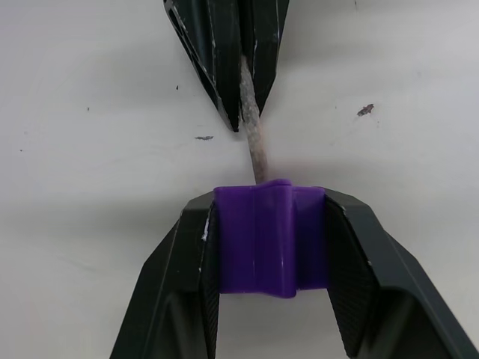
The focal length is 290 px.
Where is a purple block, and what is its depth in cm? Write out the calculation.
Pixel: (272, 222)
Endpoints: (269, 183), (272, 295)
Size in the image = √((272 − 269)² + (295 − 183)²) = 112 px
Actual size ≈ 2.8 cm
Distance from the camera = focal length × actual size ÷ size in the image = 290 × 2.8 ÷ 112 = 7.2 cm
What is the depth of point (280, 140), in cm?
10.6
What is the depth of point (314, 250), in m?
0.08
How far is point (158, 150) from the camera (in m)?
0.10
